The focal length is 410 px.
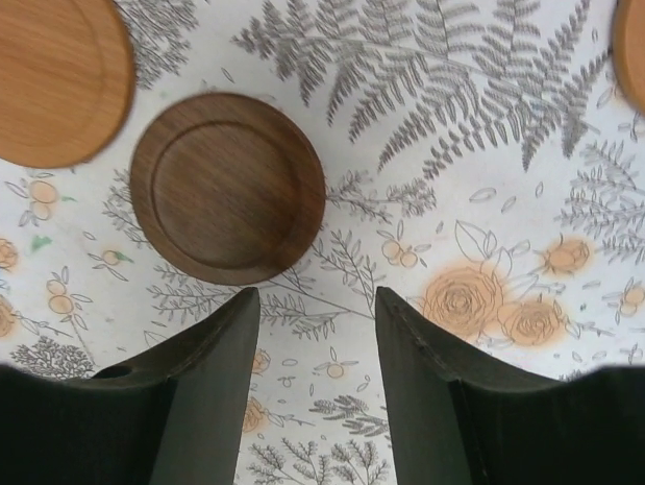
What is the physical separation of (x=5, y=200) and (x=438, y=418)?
22.0cm

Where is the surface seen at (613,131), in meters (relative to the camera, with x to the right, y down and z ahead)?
(0.130, -0.049, 0.181)

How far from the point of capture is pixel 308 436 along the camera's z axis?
24.3cm

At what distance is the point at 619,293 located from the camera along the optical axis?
0.209m

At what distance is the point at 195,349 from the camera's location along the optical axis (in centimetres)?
8.8

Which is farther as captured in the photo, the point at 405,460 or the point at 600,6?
the point at 600,6

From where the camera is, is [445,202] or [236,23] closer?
[236,23]

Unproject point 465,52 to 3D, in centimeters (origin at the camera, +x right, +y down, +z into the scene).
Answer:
(6.0, -7.9, 17.1)

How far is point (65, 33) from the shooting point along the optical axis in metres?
0.164

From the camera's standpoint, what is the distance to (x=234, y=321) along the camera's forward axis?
108 millimetres

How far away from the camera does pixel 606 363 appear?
223mm

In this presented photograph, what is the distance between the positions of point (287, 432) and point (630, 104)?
242mm

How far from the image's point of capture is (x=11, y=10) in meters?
0.162

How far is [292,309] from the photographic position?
0.214 metres

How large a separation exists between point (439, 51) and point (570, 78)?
0.058 meters

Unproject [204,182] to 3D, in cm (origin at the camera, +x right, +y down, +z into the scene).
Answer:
(-5.3, -2.7, 18.5)

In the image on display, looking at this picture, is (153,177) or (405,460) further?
(153,177)

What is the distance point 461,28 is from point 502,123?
0.044 metres

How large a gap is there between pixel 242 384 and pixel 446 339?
5.9cm

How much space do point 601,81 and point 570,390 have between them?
18.6 centimetres

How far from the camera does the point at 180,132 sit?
0.584 feet
